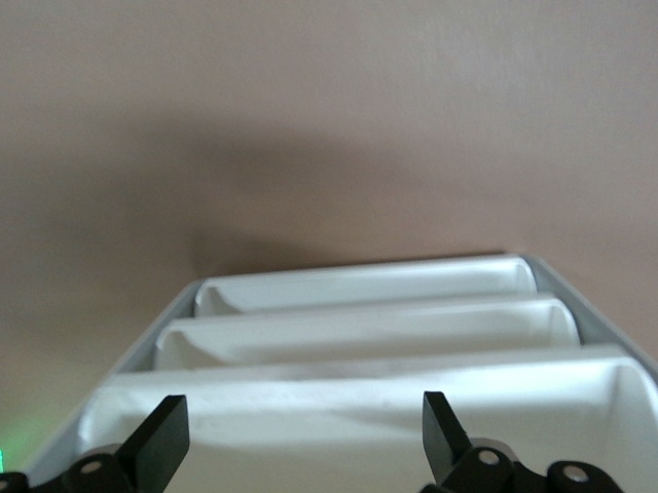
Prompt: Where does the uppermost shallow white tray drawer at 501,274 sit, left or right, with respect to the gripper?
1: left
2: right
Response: 2

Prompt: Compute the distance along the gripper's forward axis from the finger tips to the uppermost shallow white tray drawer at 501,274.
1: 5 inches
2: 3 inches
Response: 1

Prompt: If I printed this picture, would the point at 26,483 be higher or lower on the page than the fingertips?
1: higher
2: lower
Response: 2

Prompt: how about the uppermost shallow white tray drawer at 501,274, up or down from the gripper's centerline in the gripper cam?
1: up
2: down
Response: 1

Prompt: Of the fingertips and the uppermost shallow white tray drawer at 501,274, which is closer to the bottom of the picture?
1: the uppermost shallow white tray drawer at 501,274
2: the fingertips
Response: 2

